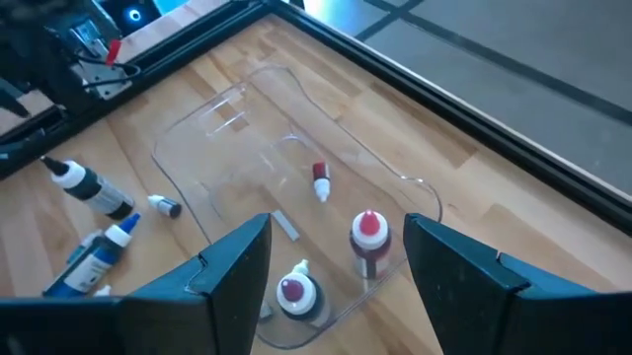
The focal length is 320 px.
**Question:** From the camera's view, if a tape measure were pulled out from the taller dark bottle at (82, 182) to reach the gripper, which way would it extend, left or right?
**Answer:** Right.

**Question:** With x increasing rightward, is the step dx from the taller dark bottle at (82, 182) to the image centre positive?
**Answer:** Yes.

